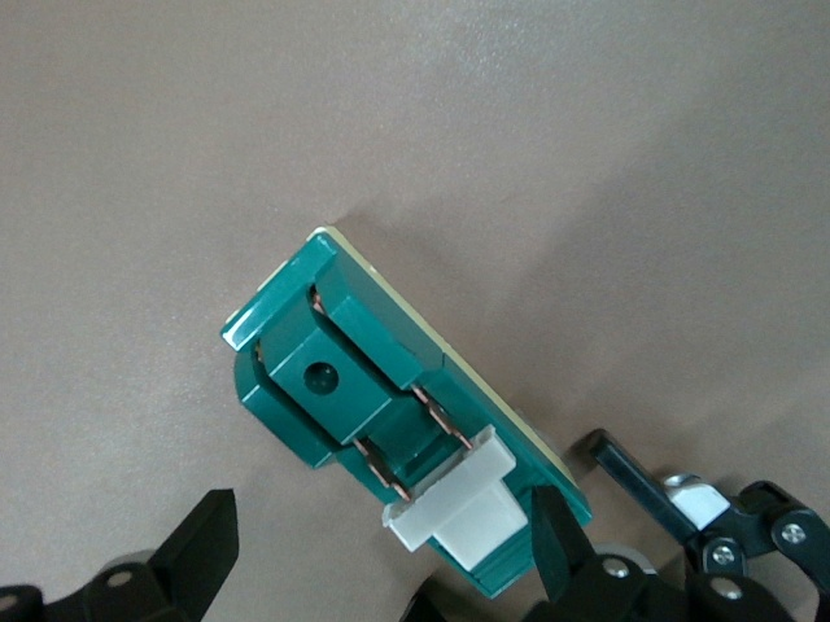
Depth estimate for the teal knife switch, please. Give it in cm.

About 12.2 cm.

